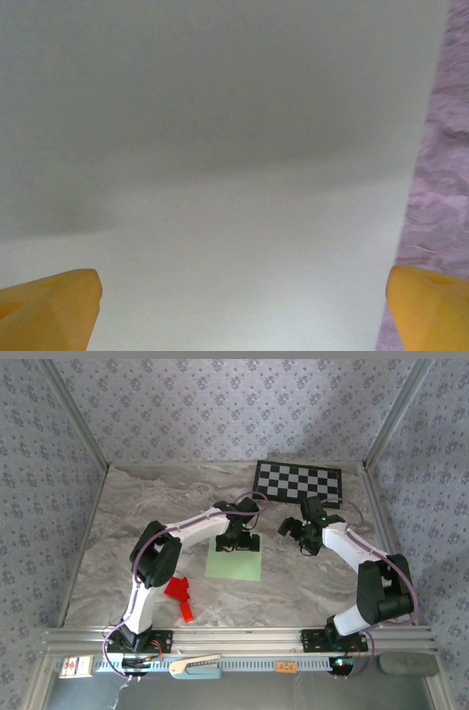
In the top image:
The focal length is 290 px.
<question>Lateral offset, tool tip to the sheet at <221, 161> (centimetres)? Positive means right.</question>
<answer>-0.8</answer>
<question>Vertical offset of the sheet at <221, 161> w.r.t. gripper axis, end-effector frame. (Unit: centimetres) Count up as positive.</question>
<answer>+3.0</answer>
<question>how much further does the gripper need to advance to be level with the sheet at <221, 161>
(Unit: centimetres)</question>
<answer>3.0</answer>
